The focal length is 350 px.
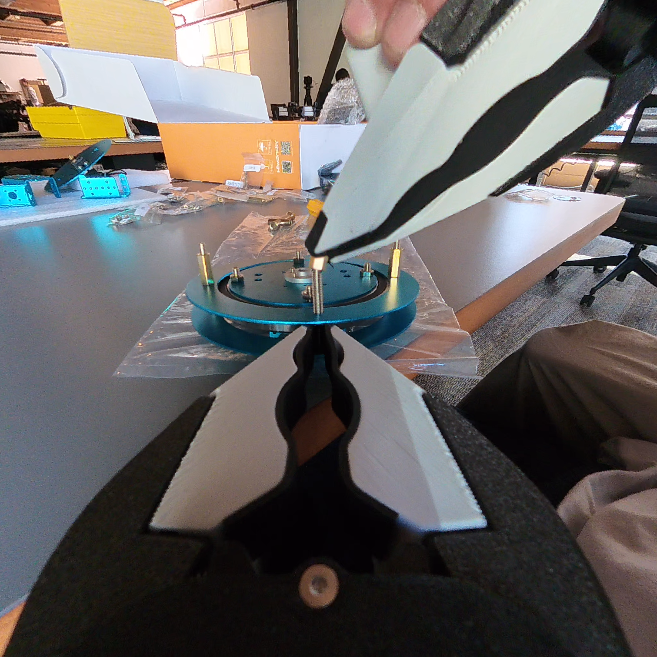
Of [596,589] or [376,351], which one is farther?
[376,351]

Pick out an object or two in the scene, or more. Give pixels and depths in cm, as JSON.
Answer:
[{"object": "plastic bag", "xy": [187, 348], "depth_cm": 18.3}, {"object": "standoff", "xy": [317, 285], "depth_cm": 14.1}, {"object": "table", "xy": [20, 326], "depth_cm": 20.2}, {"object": "blue disc", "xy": [255, 299], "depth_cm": 15.7}, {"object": "orange box", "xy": [223, 154], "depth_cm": 59.0}]

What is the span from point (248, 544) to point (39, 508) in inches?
3.44

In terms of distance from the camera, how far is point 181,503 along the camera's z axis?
0.064 m

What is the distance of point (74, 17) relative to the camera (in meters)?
1.080

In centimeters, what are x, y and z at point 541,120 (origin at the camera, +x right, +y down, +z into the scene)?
(6.6, -6.4, 11.6)

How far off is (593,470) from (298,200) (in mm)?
448

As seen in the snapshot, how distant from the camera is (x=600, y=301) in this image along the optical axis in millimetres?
1988

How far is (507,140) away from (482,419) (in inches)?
13.67

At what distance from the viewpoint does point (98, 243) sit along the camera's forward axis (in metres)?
0.337

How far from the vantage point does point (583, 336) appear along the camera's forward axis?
1.149 ft

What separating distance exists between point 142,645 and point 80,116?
1.780 m

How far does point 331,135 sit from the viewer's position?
590 millimetres

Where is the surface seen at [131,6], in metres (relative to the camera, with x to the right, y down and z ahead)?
(-0.608, -0.980, 1.164)

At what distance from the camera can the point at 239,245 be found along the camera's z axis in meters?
0.326

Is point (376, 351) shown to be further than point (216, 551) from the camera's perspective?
Yes

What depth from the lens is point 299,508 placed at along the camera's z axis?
0.392 ft
